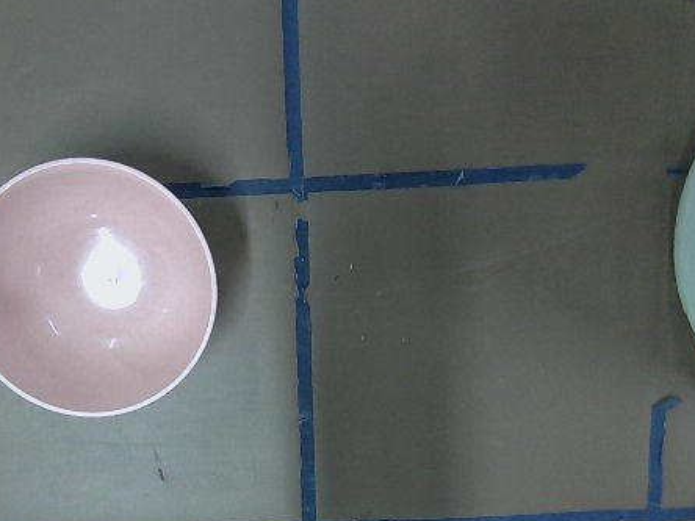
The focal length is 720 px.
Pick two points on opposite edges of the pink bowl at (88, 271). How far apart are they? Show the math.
Actual size ≈ 14.9 cm
Opposite edges: (87, 158), (87, 415)
Size in pixels = 415 - 158 = 257 px
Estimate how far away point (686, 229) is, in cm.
45.5
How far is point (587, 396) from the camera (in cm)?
49.1
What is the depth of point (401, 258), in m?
0.478
